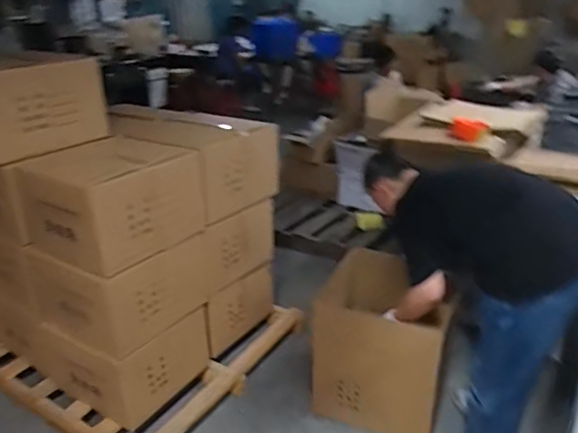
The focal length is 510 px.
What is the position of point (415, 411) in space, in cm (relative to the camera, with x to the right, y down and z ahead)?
(41.0, 63.6, 169.6)

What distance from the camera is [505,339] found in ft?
4.39

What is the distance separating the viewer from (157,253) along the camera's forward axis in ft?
5.03

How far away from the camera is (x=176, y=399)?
1800 mm

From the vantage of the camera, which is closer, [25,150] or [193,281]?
[25,150]

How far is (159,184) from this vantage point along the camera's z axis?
146.2cm

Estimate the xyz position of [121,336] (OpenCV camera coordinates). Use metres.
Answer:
(-0.511, 0.366, 1.529)

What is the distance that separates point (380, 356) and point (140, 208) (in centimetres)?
90.6

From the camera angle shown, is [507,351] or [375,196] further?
[375,196]

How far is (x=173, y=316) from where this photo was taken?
1664 mm

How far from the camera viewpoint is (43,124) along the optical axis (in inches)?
58.57

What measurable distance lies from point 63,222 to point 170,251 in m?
0.33

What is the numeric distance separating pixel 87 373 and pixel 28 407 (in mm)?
331

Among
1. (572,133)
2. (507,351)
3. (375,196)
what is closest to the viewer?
(507,351)

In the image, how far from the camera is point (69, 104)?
1.53m

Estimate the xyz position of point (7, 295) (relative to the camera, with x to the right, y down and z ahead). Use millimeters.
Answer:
(-1019, 286, 1787)

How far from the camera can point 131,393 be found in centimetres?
159.8

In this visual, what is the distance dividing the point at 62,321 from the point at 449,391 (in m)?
1.47

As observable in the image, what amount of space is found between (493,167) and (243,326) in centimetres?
108.8

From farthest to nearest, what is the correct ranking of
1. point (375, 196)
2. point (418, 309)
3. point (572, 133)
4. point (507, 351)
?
point (572, 133) > point (375, 196) > point (418, 309) > point (507, 351)

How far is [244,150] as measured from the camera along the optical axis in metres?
1.75

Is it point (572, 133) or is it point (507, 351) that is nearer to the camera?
point (507, 351)

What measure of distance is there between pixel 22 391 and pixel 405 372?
133.0cm
